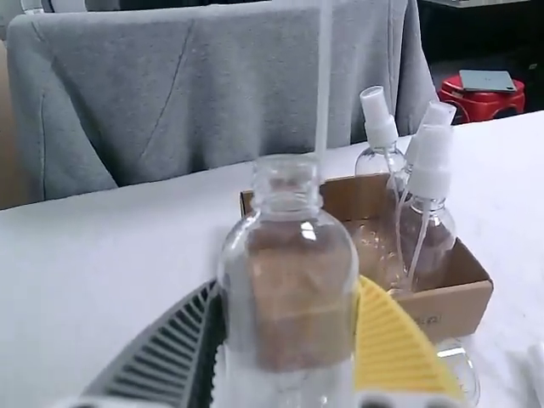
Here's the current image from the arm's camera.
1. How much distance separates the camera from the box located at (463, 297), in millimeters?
~225 millimeters.
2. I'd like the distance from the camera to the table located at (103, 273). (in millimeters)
~302 millimeters.
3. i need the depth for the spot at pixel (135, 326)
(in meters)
~0.267 meters.
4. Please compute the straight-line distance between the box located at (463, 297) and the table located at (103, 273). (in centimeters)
~25.4 centimeters.
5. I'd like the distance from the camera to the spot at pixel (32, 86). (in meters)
~0.301 meters.
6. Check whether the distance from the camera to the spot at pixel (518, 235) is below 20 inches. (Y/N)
Y.
